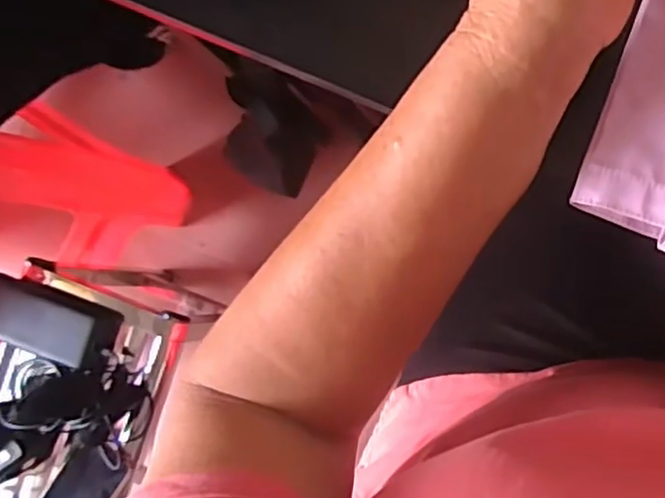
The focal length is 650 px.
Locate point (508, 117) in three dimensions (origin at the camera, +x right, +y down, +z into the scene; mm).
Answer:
(69, -51, 250)

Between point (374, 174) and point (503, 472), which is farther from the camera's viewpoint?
point (374, 174)

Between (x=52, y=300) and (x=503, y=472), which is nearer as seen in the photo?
(x=503, y=472)

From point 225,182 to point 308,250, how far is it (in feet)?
2.960

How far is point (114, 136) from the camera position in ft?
4.244

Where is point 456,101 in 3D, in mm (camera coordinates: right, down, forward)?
(48, -55, 247)

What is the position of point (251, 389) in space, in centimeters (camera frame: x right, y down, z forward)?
(-3.4, 6.5, 30.6)

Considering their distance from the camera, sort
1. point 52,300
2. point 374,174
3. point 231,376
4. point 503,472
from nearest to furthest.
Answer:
point 503,472
point 374,174
point 231,376
point 52,300

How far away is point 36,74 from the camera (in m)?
0.840

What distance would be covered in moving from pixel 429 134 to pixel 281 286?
97 millimetres

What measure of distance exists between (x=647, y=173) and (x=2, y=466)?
807mm

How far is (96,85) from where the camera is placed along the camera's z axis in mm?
1239

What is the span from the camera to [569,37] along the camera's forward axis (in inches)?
9.13

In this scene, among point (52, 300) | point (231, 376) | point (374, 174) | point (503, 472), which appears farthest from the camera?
point (52, 300)

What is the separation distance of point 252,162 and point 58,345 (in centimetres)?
32.2

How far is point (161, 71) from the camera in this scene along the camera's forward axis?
4.301 feet

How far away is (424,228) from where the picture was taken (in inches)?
10.68

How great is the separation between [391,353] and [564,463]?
104 millimetres

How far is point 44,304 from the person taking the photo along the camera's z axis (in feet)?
2.772

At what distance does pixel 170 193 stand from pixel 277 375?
90.1 centimetres

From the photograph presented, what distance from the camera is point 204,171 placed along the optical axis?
46.01 inches

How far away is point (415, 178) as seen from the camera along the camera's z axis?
0.263m
